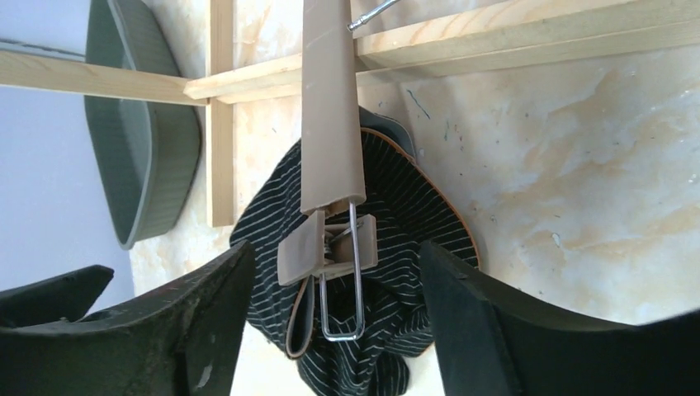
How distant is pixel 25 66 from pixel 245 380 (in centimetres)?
35.0

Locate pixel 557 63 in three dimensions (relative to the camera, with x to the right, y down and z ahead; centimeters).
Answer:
(9.2, -6.1, 15.7)

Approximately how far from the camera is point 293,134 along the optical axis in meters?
0.30

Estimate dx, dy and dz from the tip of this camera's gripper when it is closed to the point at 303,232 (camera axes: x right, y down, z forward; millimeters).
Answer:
(-16, -7, 4)

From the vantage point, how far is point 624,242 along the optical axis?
14.4 cm

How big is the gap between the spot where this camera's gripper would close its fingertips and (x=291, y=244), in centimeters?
2.5

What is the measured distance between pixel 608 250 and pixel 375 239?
99mm

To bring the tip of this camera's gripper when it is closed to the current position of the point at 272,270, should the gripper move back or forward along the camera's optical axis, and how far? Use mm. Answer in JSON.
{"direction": "forward", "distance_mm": 56}

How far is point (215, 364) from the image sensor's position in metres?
0.10

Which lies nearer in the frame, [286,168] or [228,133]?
[286,168]

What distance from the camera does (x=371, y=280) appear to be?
189 millimetres

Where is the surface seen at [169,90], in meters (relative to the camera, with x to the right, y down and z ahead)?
(-0.165, -0.101, 0.323)

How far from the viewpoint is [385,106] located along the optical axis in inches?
8.96

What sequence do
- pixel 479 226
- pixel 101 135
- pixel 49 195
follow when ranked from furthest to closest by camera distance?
pixel 49 195, pixel 101 135, pixel 479 226

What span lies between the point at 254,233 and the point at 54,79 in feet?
0.68

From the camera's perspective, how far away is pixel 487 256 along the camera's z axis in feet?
0.61

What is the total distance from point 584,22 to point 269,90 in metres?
0.23

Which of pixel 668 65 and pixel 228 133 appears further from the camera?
pixel 228 133

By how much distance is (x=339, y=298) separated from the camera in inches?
7.35

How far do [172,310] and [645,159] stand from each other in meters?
0.17

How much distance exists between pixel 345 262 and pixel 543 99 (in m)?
0.12

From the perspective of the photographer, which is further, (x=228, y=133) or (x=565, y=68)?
(x=228, y=133)

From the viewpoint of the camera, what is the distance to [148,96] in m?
0.31

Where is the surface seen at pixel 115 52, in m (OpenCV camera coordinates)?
(-0.388, -0.245, 0.584)

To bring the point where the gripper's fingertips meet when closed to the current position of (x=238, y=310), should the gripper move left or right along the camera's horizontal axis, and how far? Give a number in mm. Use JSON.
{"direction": "left", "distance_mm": 35}

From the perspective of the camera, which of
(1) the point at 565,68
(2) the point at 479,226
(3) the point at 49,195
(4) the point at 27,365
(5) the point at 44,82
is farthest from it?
(3) the point at 49,195

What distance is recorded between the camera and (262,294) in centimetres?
21.1
